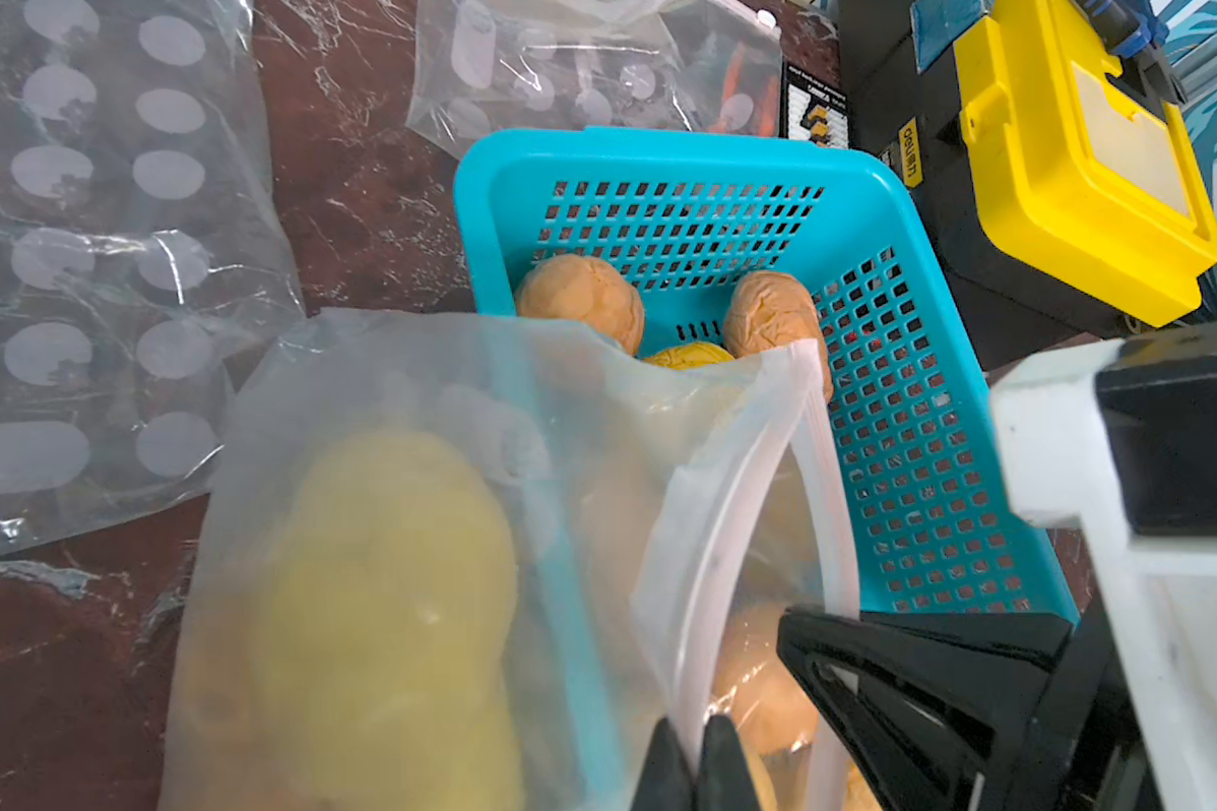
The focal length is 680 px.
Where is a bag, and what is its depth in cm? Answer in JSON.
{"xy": [568, 34], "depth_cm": 45.4}
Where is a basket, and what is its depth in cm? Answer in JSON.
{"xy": [690, 207], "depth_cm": 35.6}
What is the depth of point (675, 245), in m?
0.373
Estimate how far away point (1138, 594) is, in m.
0.125
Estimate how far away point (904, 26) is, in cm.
50.9
